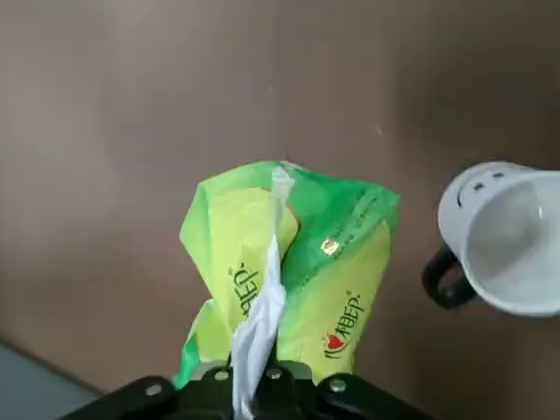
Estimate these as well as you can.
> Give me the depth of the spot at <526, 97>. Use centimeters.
approx. 29.9 cm
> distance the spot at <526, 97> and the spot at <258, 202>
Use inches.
approx. 10.4 in
